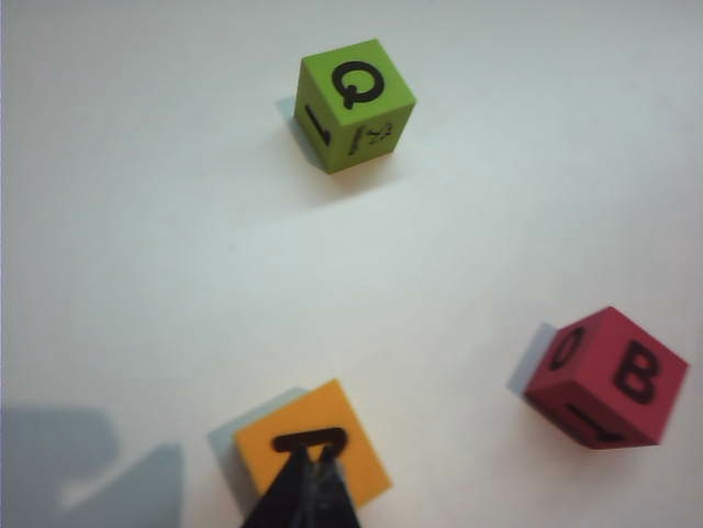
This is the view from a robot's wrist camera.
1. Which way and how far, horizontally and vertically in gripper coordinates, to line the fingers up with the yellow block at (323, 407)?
8 millimeters to the left, then 78 millimeters down
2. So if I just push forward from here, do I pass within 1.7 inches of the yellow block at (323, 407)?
no
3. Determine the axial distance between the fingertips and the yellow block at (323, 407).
93 millimeters
